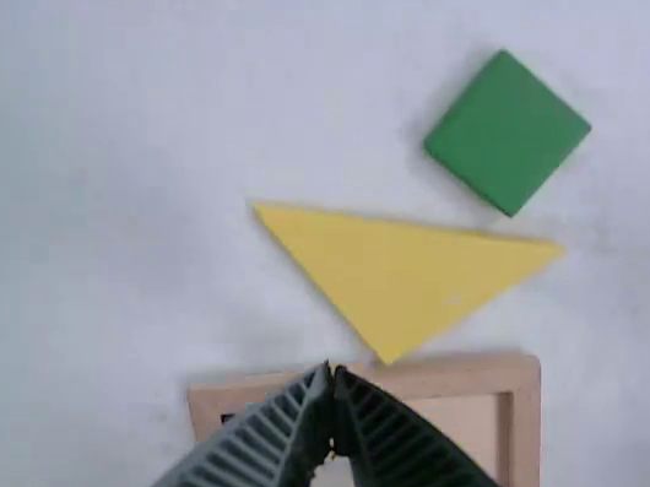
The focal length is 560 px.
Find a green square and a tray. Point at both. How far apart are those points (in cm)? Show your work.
Green square: pixel (508, 131), depth ≈ 15.6 cm
Tray: pixel (525, 414), depth ≈ 18.6 cm
Offset across the image ≈ 8.7 cm
Depth offset = 18.6 - 15.6 = 3.0 cm
Distance = √(offset across the image² + depth offset²) = √(8.7² + 3.0²) = 9.2 cm
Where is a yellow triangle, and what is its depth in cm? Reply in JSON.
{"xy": [401, 275], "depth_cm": 16.8}
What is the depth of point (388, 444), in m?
0.10
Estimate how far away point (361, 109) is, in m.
0.15
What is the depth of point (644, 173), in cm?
15.8
